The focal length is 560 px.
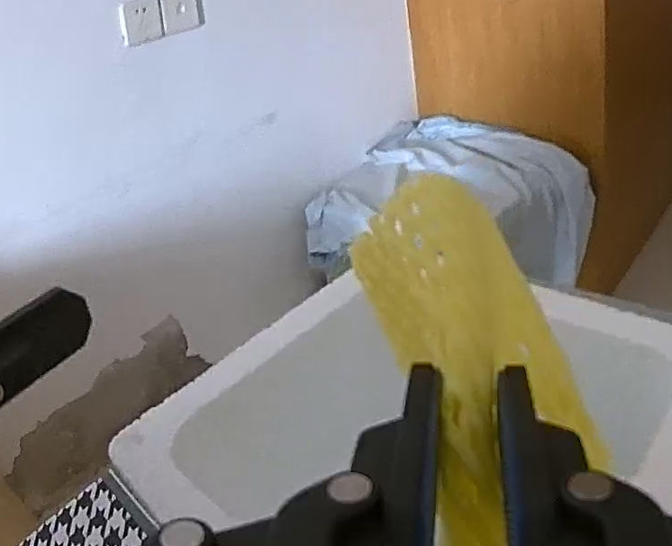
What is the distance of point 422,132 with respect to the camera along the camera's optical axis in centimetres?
151.7

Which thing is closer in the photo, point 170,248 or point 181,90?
point 181,90

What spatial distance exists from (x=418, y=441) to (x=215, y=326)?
1.254 meters

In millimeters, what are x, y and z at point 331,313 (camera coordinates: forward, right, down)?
(243, -2, 18)

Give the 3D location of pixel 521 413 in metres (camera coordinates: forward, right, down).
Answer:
(0.090, 0.031, 0.025)

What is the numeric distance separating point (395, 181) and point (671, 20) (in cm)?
117.2

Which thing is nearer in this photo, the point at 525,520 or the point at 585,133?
the point at 525,520

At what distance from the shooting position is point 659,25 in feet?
4.540

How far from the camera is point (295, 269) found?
1.435 metres

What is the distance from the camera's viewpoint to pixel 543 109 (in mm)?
1299

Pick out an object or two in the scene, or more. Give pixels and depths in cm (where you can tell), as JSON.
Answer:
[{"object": "white foam box", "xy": [647, 347], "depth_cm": 18.2}, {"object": "yellow foam net", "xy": [467, 347]}]

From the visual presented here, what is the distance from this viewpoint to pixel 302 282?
1.457m

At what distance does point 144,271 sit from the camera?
113.1cm

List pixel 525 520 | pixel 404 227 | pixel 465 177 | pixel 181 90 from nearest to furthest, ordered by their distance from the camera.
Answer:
pixel 525 520, pixel 404 227, pixel 181 90, pixel 465 177

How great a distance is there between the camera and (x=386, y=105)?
150.2cm

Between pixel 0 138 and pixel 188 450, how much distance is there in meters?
0.901

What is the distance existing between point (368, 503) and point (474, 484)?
39 mm

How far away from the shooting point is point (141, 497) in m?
0.170
